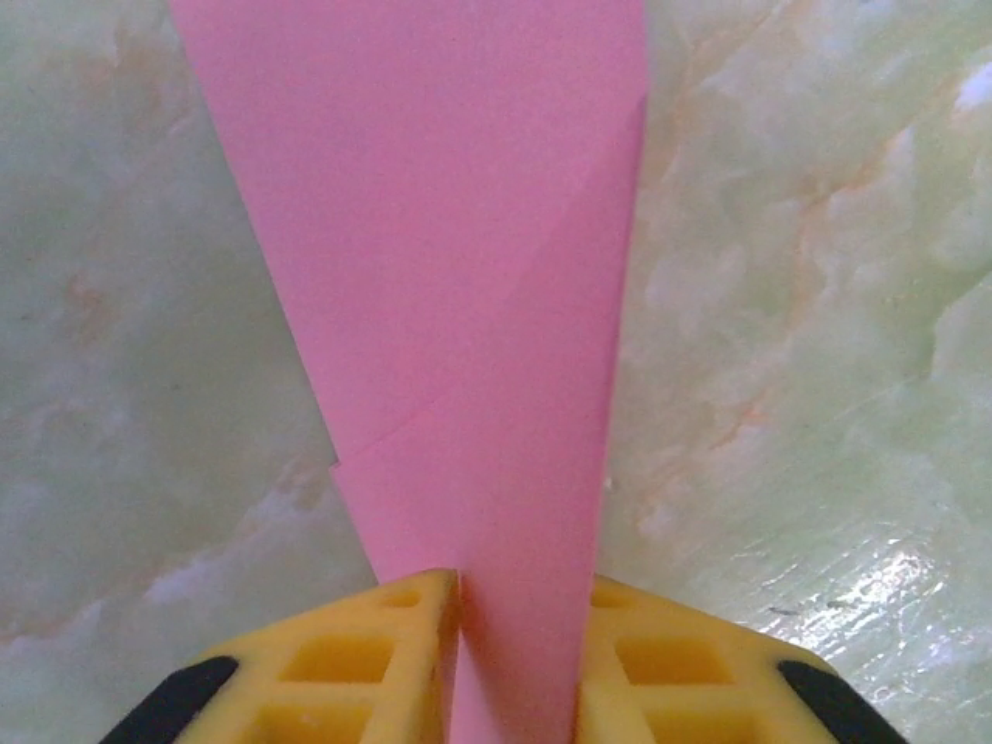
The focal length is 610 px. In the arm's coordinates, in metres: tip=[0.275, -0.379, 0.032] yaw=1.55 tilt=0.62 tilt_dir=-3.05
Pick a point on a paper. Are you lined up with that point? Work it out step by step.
Paper: at (431, 155)
Going straight down, the gripper lands at: (503, 561)
Error right in the picture ~ -0.016 m
Error up in the picture ~ 0.074 m
Picture right, in the arm's axes = (cos(yaw), sin(yaw)) = (cos(1.55), sin(1.55)) = (0.021, 1.000)
Picture up, in the arm's axes = (-sin(yaw), cos(yaw)) = (-1.000, 0.021)
Move = error right * picture right + error up * picture up = -0.016 * (0.021, 1.000) + 0.074 * (-1.000, 0.021) = (-0.074, -0.014) m
Target = tip + move = (0.275, -0.379) + (-0.074, -0.014) = (0.201, -0.393) m
Length of the move = sqrt((-0.074)**2 + (-0.014)**2) = 0.075 m
Lined up (within 0.02 m)? 0.075 >= 0.02, so no
